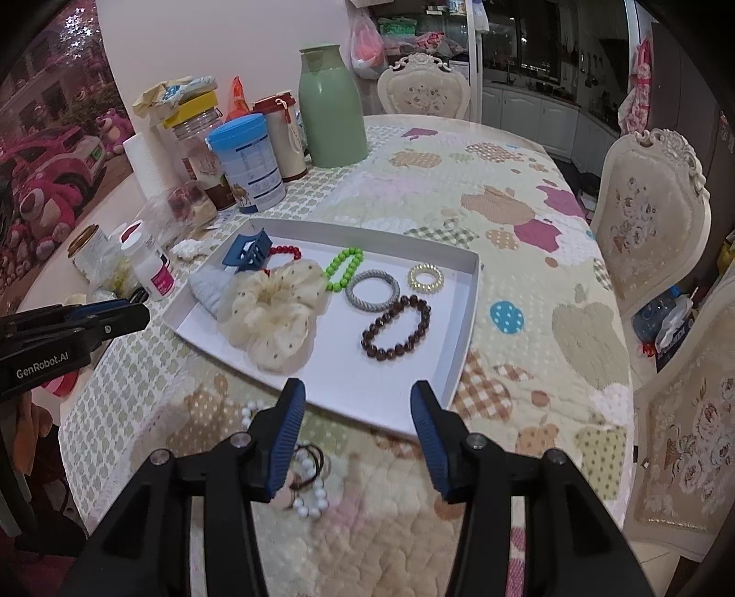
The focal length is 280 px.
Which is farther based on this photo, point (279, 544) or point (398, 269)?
point (398, 269)

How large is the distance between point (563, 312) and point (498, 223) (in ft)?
0.56

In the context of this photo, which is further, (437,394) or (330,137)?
(330,137)

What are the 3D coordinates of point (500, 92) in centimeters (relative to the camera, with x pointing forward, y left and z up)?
(196.1, -152.6, 232.1)

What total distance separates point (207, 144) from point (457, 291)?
464 mm

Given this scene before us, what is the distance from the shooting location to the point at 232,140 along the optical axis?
0.36 metres

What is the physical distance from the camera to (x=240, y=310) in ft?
0.91

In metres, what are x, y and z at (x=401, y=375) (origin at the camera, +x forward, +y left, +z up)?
(0.247, -0.042, -0.055)

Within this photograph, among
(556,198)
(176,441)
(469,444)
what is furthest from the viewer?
(556,198)

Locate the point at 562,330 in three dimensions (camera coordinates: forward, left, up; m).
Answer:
(0.246, -0.228, -0.018)

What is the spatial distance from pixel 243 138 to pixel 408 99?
3.947ft

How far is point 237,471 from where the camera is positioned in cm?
6.3

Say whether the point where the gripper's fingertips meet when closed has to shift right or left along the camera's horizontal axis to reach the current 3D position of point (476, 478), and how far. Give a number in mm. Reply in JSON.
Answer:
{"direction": "right", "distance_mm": 32}

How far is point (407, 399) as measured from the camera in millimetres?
233

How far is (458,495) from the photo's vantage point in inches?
2.51

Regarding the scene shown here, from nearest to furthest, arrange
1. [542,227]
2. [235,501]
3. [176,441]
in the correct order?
1. [235,501]
2. [176,441]
3. [542,227]

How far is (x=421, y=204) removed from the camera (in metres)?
0.41

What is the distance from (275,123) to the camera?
0.41 metres

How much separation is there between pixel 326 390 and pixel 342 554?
0.15 meters

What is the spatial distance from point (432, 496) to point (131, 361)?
400 mm

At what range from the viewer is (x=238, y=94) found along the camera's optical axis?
539 mm

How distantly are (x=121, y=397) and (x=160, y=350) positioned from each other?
92 millimetres

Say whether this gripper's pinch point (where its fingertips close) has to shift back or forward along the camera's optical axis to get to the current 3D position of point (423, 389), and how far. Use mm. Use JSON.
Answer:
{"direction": "back", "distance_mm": 20}

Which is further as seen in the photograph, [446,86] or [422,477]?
[446,86]

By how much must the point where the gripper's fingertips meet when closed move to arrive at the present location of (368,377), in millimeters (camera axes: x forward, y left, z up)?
(121, -12, -21)

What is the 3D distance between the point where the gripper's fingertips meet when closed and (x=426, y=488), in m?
0.13

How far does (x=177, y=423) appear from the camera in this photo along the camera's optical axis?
243 millimetres
